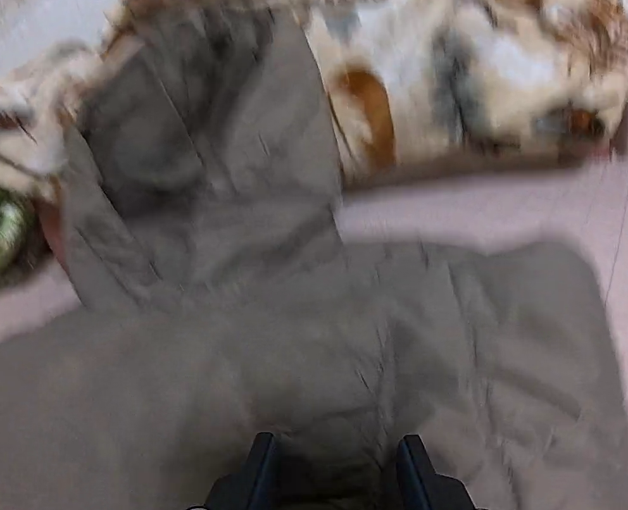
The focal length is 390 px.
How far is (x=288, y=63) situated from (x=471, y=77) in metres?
0.168

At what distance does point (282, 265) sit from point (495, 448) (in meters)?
0.190

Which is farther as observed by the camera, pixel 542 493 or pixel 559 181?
pixel 559 181

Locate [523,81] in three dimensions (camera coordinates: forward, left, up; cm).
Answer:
(31.8, -19.7, 18.4)

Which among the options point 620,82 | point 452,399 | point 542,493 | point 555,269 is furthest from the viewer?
point 620,82

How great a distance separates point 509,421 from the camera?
0.375 ft

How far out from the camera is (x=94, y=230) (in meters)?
0.317

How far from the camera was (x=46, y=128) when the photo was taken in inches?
15.47

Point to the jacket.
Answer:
[228,374]

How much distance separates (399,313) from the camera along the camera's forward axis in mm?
166

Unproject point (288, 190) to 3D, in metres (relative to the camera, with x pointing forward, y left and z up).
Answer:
(0.280, 0.019, 0.047)

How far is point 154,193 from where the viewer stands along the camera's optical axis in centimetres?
35.5

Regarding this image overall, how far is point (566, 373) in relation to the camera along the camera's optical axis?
12.0cm

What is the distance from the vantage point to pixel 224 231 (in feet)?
0.915

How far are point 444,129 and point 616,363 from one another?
26.5cm

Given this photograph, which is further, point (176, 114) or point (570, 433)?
point (176, 114)

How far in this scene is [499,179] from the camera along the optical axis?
375 millimetres

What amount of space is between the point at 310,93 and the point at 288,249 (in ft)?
0.411
